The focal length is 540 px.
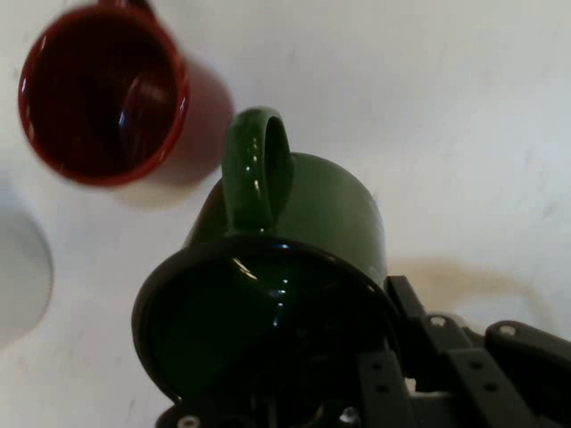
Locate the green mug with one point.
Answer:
(303, 224)

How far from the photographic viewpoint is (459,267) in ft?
1.05

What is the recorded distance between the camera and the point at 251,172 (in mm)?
140

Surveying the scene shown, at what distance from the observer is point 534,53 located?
314mm

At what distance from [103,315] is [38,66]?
17.2 cm

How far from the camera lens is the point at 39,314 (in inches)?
15.29

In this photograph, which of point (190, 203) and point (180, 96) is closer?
point (180, 96)

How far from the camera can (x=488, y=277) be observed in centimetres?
31.6

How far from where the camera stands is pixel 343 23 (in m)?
0.34

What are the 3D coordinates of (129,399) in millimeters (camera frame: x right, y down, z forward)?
(-107, 127, 373)

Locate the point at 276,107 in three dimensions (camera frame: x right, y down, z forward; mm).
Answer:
(-7, -69, 352)

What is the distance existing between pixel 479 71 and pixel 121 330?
0.939ft

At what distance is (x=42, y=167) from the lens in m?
0.40

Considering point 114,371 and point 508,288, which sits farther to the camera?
point 114,371

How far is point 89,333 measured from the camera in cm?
38.1

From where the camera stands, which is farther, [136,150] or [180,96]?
[136,150]

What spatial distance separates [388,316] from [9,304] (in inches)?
12.44

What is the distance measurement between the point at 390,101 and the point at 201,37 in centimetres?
13.6
